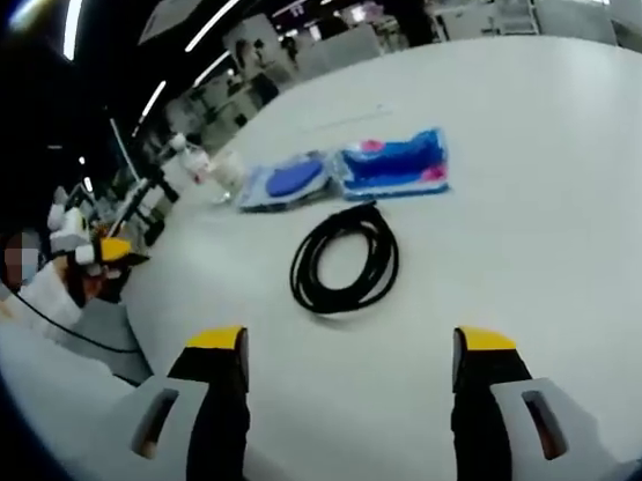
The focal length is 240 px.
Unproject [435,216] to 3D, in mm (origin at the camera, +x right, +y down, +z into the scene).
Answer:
(108, -21, 213)

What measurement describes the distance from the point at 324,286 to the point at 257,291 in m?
0.094

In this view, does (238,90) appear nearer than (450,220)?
No

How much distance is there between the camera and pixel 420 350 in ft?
0.500

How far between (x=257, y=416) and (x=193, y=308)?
8.11 inches

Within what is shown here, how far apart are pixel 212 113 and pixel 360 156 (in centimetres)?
513.5

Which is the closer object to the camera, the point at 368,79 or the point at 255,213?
the point at 255,213

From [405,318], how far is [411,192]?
0.448 feet

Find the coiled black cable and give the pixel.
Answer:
(345,260)

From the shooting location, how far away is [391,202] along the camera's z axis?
25.4 cm

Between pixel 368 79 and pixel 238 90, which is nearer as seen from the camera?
pixel 368 79

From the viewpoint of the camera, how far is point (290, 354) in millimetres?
204

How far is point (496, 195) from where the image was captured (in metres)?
0.187

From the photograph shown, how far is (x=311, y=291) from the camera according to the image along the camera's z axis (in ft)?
0.733

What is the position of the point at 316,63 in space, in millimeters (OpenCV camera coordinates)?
(-43, -874, 982)

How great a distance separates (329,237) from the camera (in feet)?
0.847

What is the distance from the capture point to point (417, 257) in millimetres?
200

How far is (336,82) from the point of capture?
0.724m
